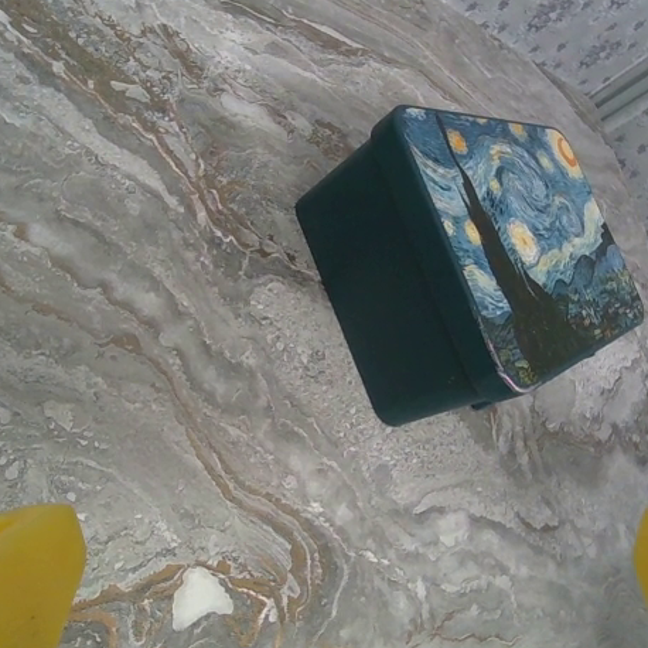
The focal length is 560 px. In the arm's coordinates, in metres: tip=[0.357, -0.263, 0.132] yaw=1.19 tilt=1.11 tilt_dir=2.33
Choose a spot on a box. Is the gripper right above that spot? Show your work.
Box: pixel (484, 256)
Going straight down, the gripper lands at: (118, 579)
Error right in the picture ≈ 0.098 m
Error up in the picture ≈ 0.123 m
Picture right, in the arm's axes = (cos(yaw), sin(yaw)) = (cos(1.19), sin(1.19)) = (0.372, 0.928)
Picture up, in the arm's axes = (-sin(yaw), cos(yaw)) = (-0.928, 0.372)
Move = error right * picture right + error up * picture up = 0.098 * (0.372, 0.928) + 0.123 * (-0.928, 0.372) = (-0.078, 0.137) m
New position = tip + move = (0.357, -0.263) + (-0.078, 0.137) = (0.279, -0.126) m
Distance to move = sqrt((-0.078)^2 + 0.137^2) = 0.158 m
Lined up (within 0.02 m)? 0.158 >= 0.02, so no
